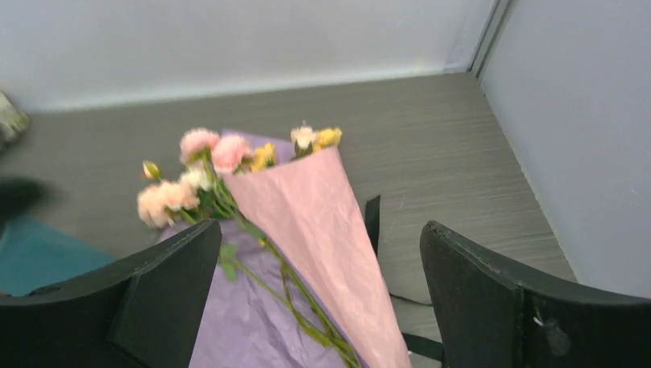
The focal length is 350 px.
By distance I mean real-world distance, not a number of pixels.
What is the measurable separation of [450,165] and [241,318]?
0.45 m

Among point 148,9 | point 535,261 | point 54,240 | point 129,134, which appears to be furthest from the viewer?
point 129,134

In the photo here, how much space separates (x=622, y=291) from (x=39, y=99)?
1.11m

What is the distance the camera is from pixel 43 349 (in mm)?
57

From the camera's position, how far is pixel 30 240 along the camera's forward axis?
373 millimetres

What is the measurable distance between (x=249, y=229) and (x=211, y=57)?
1.240 ft

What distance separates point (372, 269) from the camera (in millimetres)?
474

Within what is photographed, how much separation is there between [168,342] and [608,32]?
2.051 feet

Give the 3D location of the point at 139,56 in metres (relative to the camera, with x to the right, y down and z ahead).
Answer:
(-0.371, -0.254, 0.686)

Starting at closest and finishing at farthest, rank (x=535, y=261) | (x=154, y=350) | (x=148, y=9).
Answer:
(x=154, y=350) → (x=535, y=261) → (x=148, y=9)

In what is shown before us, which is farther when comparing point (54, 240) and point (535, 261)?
point (535, 261)

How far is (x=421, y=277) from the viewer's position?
1.761 feet

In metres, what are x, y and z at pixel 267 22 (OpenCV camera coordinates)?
(-0.110, -0.309, 0.664)

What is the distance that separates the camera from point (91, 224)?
1.945ft

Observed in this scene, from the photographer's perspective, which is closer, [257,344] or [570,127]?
[257,344]

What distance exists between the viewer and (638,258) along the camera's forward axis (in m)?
0.46

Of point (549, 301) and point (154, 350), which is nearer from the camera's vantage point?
point (549, 301)

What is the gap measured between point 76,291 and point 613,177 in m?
0.61

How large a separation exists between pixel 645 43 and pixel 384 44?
0.43m

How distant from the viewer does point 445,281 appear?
0.12m

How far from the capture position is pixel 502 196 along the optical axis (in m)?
0.61

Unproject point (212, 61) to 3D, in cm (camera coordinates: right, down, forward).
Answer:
(-23.4, -25.4, 71.6)

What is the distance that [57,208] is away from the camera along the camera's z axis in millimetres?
612
